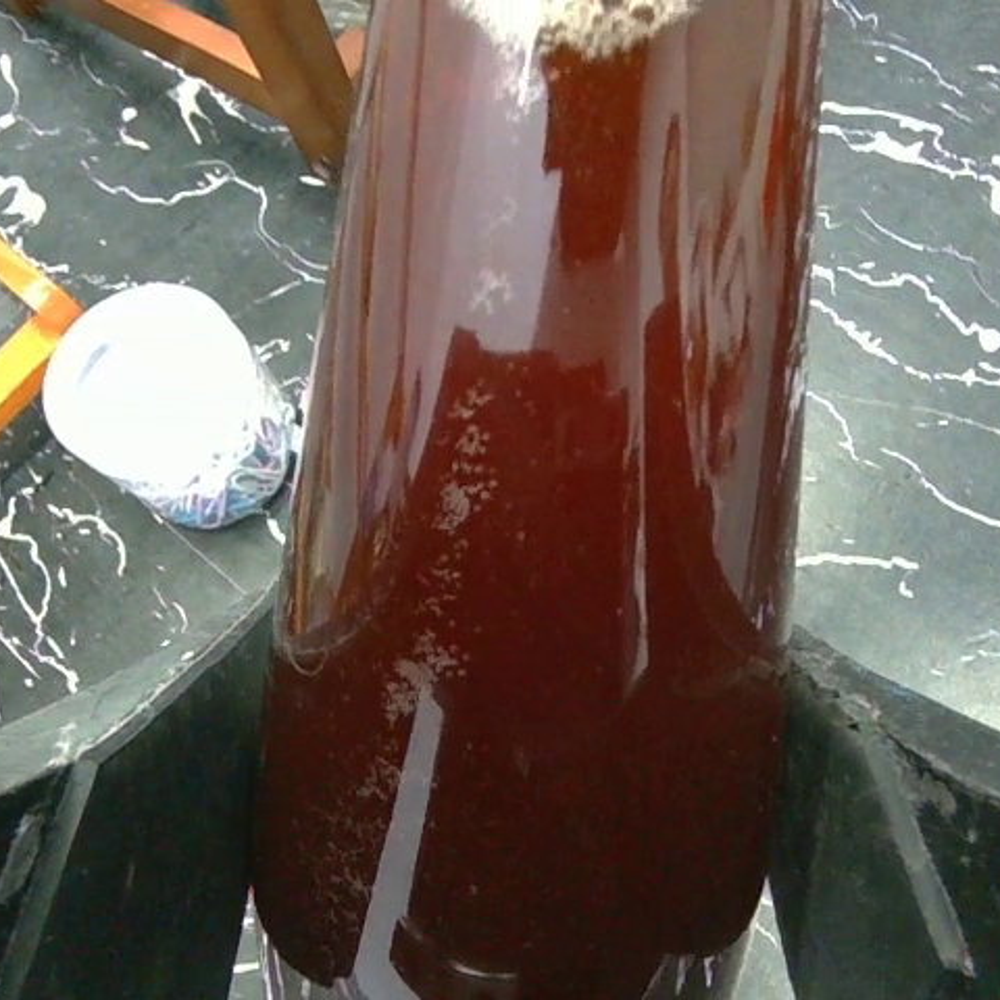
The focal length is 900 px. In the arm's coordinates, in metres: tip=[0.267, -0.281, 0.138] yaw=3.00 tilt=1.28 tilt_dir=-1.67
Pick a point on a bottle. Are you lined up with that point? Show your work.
Bottle: at (523, 692)
Where the gripper would land if lowered straight down: (508, 615)
Error right in the image ~ 0.010 m
Error up in the image ~ -0.024 m
Image right, in the arm's axes = (cos(yaw), sin(yaw)) = (cos(3.00), sin(3.00)) = (-0.990, 0.141)
Image up, in the arm's axes = (-sin(yaw), cos(yaw)) = (-0.141, -0.990)
Move = error right * image right + error up * image up = 0.010 * (-0.990, 0.141) + (-0.024) * (-0.141, -0.990) = (-0.007, 0.025) m
Goal = tip + move = (0.267, -0.281) + (-0.007, 0.025) = (0.260, -0.256) m
Distance to move = sqrt((-0.007)**2 + 0.025**2) = 0.026 m
Lined up (within 0.02 m)? 0.026 >= 0.02, so no
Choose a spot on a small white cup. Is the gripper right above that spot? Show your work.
Small white cup: at (167, 415)
Where the gripper would land if lowered straight down: (508, 615)
Error right in the image ~ -0.110 m
Error up in the image ~ 0.084 m
Image right, in the arm's axes = (cos(yaw), sin(yaw)) = (cos(3.00), sin(3.00)) = (-0.990, 0.141)
Image up, in the arm's axes = (-sin(yaw), cos(yaw)) = (-0.141, -0.990)
Move = error right * image right + error up * image up = -0.110 * (-0.990, 0.141) + 0.084 * (-0.141, -0.990) = (0.097, -0.099) m
Goal = tip + move = (0.267, -0.281) + (0.097, -0.099) = (0.364, -0.380) m
Distance to move = sqrt(0.097**2 + (-0.099)**2) = 0.139 m
Lined up (within 0.02 m)? 0.139 >= 0.02, so no
